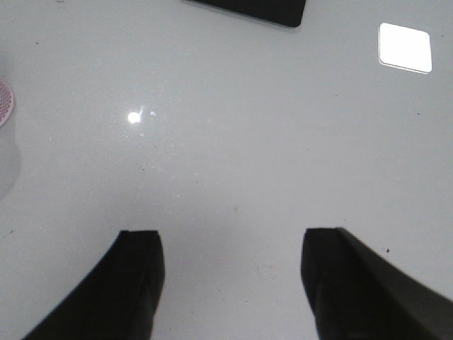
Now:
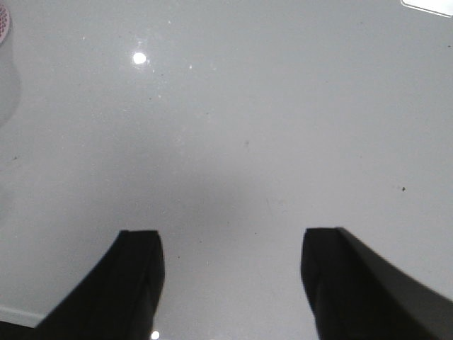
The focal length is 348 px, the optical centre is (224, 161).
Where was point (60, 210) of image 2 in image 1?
[56, 283]
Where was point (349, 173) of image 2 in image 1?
hidden
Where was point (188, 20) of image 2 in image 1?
[180, 90]
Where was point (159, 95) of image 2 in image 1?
[154, 161]
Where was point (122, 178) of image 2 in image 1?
hidden
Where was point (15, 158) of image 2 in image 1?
[12, 231]
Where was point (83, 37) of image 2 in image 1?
[81, 111]
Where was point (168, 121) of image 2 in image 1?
[163, 186]
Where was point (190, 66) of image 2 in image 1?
[183, 132]
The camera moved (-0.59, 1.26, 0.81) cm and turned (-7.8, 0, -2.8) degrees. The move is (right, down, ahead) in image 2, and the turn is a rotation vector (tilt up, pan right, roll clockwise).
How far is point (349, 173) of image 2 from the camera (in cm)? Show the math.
Same point in image 1: hidden, so can't triangulate
Depth by eye ≈ 32.4 cm
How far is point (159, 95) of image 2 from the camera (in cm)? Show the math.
Same point in image 1: (154, 161)
Lens distortion: small
Without the rotation = (154, 161) rotated by (7.8, 0, 2.8) degrees = (155, 110)
Disparity in y = 110 − 95 = 15 px
Pixels from centre = 110 − 161 = -51 px
Depth = (focal length × move down − pixels from centre × move ahead) / disparity = (348 × 1.26 − (-51) × 0.81) / 15 = (438.48 − (-41.31)) / 15 = 479.79 / 15 = 32.0 cm
